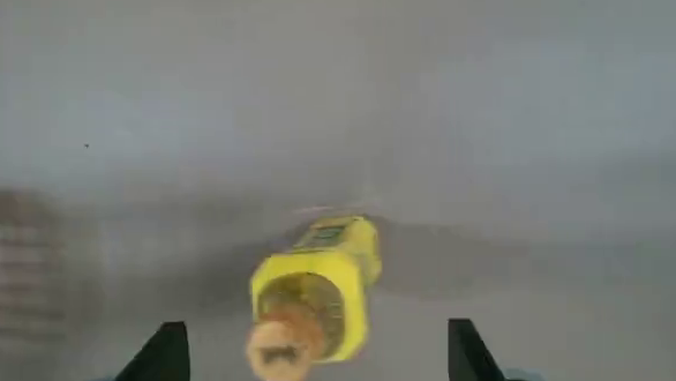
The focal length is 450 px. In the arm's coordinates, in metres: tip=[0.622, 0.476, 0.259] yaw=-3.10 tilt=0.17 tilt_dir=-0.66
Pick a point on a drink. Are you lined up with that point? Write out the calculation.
Drink: pixel (316, 292)
Spot straight below the gripper: (350, 271)
Offset right in the picture ~ -0.014 m
Offset up in the picture ~ -0.007 m
Picture right, in the arm's axes = (cos(yaw), sin(yaw)) = (cos(-3.10), sin(-3.10)) = (-0.999, -0.042)
Picture up, in the arm's axes = (-sin(yaw), cos(yaw)) = (0.042, -0.999)
Move = offset right * picture right + offset up * picture up = -0.014 * (-0.999, -0.042) + (-0.007) * (0.042, -0.999) = (0.014, 0.008) m
New position = tip + move = (0.622, 0.476) + (0.014, 0.008) = (0.636, 0.484) m
Length of the move = sqrt(0.014**2 + 0.008**2) = 0.016 m
Lined up (within 0.02 m)? 0.016 < 0.02, so yes
